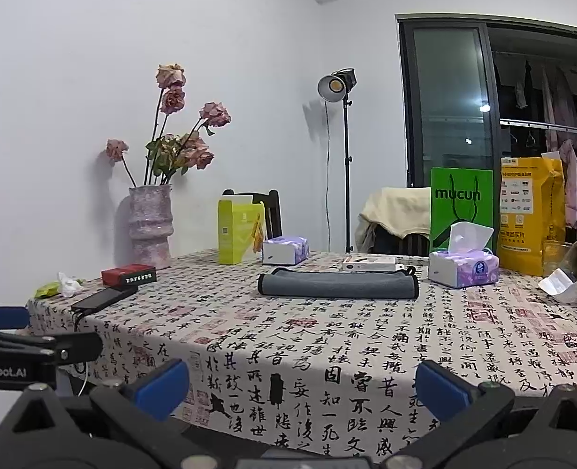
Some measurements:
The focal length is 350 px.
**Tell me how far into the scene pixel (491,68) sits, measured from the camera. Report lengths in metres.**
~1.96 metres.

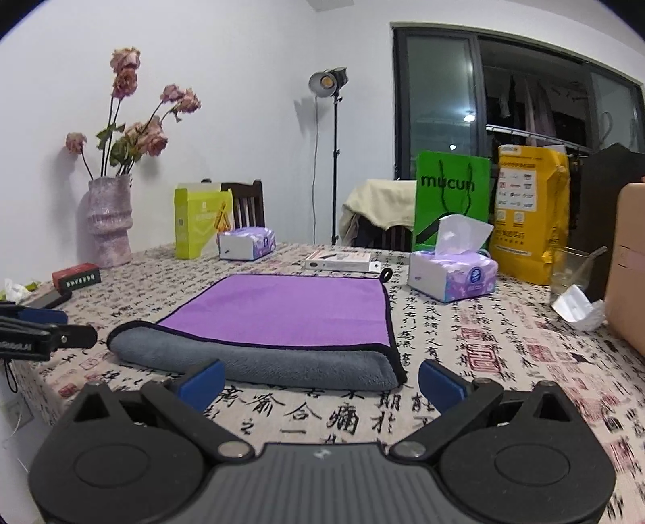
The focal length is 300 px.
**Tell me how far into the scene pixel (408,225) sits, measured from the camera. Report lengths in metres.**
~1.45 metres.

